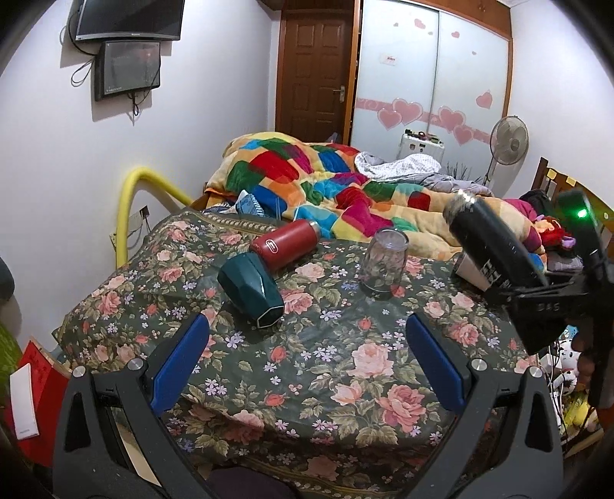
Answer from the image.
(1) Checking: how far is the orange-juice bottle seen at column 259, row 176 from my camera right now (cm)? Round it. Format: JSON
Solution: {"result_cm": null}
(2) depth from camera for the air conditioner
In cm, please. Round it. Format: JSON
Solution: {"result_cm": null}
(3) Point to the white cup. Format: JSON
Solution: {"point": null}
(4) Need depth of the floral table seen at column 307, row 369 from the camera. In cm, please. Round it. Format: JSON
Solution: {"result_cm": 26}
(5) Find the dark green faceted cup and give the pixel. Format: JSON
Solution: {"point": [251, 290]}
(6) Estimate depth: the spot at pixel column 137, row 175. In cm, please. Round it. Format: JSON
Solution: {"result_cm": 97}
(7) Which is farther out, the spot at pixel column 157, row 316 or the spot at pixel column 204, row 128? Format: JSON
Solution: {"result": "spot at pixel column 204, row 128"}
